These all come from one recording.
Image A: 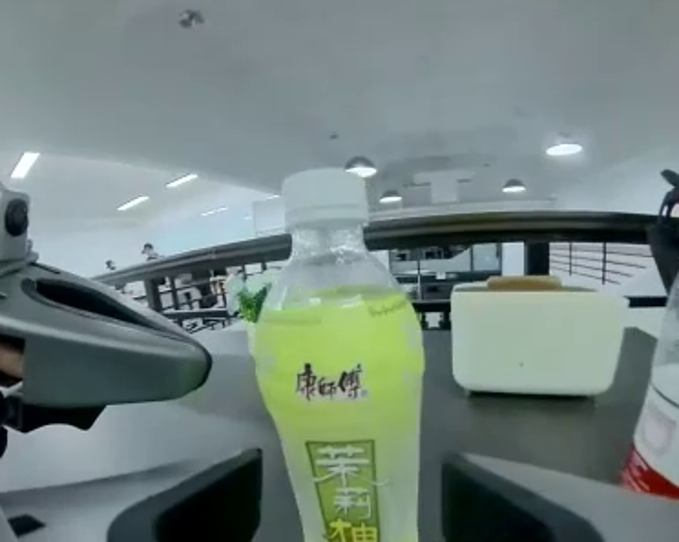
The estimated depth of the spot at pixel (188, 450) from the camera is 23.0 cm.
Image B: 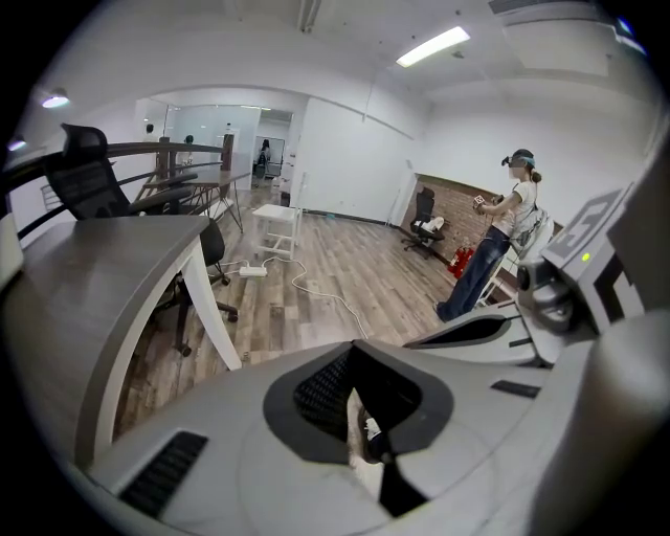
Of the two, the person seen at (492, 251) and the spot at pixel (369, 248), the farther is the spot at pixel (369, 248).
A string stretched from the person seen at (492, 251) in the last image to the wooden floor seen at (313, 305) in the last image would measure 141.1 cm.
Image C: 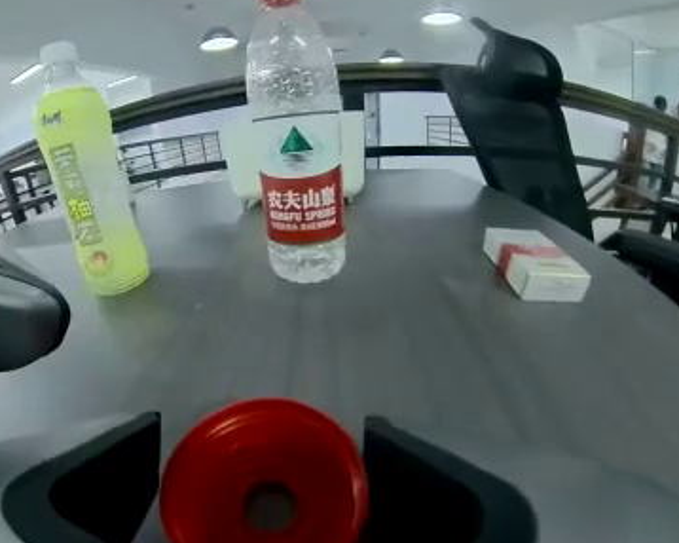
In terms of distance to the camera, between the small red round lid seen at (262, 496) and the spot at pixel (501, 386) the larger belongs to the spot at pixel (501, 386).
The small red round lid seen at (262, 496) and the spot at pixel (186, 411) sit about 5.1 cm from each other.
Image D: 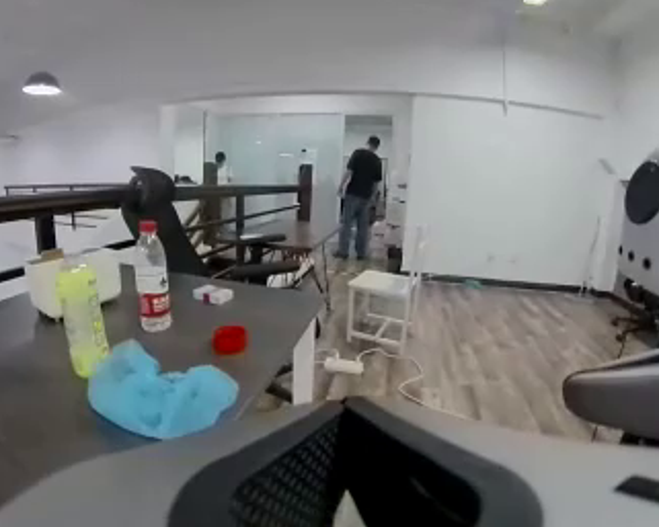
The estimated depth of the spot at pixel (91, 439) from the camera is 30.2 cm.
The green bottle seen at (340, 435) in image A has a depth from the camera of 9.1 cm.
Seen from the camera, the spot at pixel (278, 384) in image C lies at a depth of 12.9 cm.
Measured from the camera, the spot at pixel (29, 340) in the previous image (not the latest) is 4.7 cm away.
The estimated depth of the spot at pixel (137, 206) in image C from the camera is 45.4 cm.
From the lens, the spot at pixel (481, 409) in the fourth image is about 141.1 cm away.
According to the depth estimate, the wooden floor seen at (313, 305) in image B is 112.2 cm from the camera.
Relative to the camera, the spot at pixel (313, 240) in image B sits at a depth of 204.6 cm.
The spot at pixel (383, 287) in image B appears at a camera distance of 155.0 cm.
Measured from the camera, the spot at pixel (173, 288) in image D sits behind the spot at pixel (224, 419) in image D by 46.3 cm.
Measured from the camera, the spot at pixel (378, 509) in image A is 9.0 cm away.
